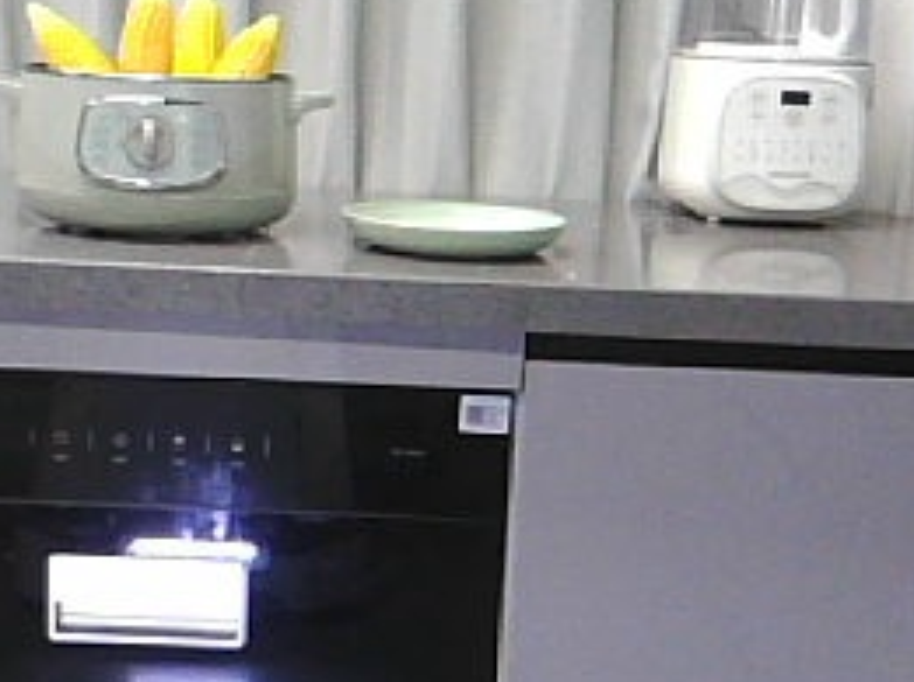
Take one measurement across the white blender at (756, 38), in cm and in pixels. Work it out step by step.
Physical size ≈ 21.5 cm
Edges: (678, 36), (870, 43)
Size in pixels = √((870 - 678)² + (43 - 36)²) = 192 px
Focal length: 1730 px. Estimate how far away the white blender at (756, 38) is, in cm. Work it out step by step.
Distance = focal length · physical size / size in pixels = 1730 · 21.5 / 192 = 193.7 cm
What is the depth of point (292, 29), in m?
1.941
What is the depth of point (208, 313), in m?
1.368
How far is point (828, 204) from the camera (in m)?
1.783
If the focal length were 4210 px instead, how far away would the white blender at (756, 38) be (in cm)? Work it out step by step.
Distance = focal length · physical size / size in pixels = 4210 · 21.5 / 192 = 471.4 cm
